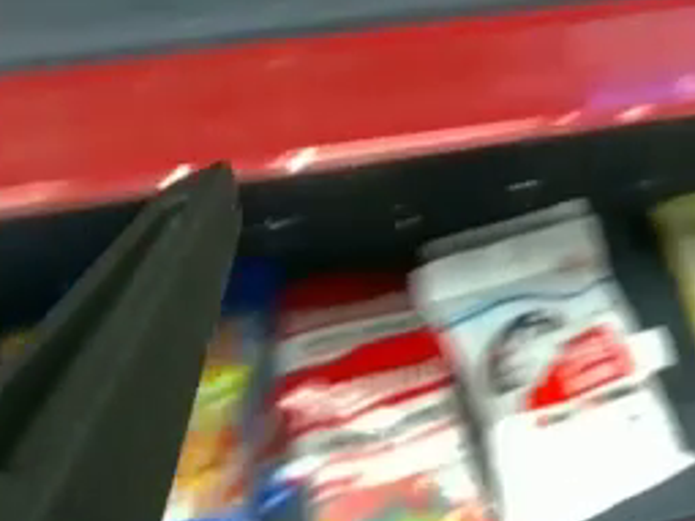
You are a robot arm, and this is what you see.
Input: Compare the point at (241, 391) with the point at (361, 154): which one is closer to the camera?
Output: The point at (361, 154).
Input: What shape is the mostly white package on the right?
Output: It is roughly rectangular.
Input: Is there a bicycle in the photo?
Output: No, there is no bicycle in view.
Input: Estimate the camera's range to the snack bags at (527, 375). Measure in centimetres.
Output: 62.1 centimeters.
Input: Depth of the point at (271, 377) from the viewer? Measure in centimetres.
Output: 68.3 centimeters.
Input: For the log: distance between the snack bags at (527, 375) and the point at (39, 4)? Measure in centimetres.
Output: 41.5 centimeters.
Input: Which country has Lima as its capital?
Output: Peru
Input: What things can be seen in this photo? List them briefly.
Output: Colourful packages, a red strip, a dark gripper finger
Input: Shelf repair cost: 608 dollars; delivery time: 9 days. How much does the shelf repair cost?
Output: The shelf repair costs 608 dollars.
